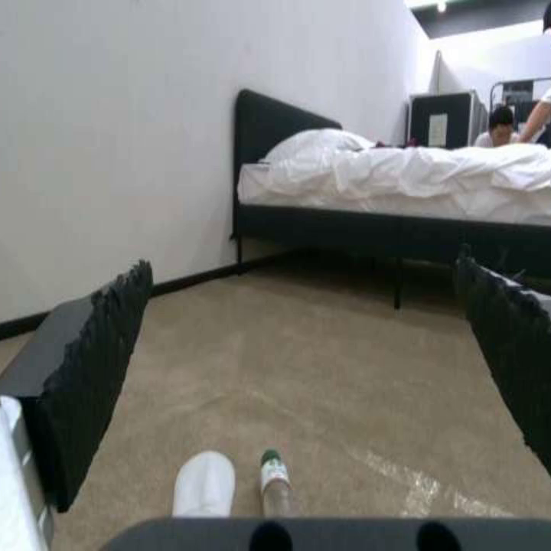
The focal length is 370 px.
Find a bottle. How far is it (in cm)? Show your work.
Location: (278, 503)
Edges: (261, 485), (289, 482)
Size in pixels = sqrt((289 - 261)^2 + (485 - 482)^2) = 28 px
Actual size: about 5.1 cm
Depth = focal length * actual size / size in pixels = 370 * 5.1 / 28 = 67.4 cm
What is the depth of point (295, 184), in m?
2.003
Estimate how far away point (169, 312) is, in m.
1.665
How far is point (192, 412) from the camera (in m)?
0.949
